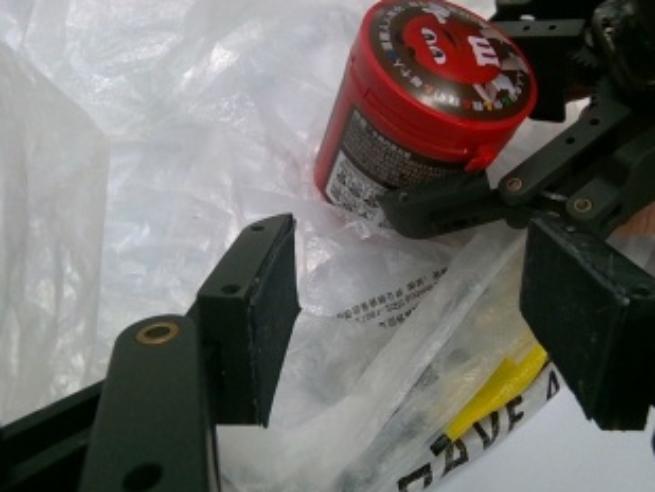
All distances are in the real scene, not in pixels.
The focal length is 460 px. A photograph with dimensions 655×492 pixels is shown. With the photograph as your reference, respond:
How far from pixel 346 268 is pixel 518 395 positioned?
0.077 m

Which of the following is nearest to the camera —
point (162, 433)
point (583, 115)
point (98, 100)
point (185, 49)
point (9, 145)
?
point (162, 433)

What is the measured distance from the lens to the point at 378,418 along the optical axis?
0.136 metres

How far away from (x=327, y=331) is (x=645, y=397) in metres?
0.104

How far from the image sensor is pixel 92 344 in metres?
0.152

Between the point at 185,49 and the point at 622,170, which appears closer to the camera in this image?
the point at 622,170

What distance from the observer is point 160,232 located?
0.173 m

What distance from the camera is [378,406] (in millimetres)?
138

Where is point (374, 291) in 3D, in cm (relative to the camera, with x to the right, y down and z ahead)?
(1.8, 1.7, 17.2)

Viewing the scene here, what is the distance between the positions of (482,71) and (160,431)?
14.0 cm

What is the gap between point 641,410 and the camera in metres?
0.072

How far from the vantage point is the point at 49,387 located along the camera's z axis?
137 mm

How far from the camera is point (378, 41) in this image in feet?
0.477

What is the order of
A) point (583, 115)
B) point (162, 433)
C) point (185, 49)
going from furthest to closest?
point (185, 49)
point (583, 115)
point (162, 433)

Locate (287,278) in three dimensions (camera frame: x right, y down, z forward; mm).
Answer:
(-8, 7, 96)

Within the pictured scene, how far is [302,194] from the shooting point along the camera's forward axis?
0.629 ft

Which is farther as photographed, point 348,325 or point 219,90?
point 219,90

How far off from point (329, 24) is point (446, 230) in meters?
0.163

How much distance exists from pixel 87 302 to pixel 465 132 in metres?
0.134

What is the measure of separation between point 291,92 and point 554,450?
0.637 feet

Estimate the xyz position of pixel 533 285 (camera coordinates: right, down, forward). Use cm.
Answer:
(4.4, 0.8, 9.5)

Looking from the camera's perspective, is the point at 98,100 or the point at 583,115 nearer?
the point at 583,115

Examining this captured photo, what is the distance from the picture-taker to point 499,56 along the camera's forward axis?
154 mm
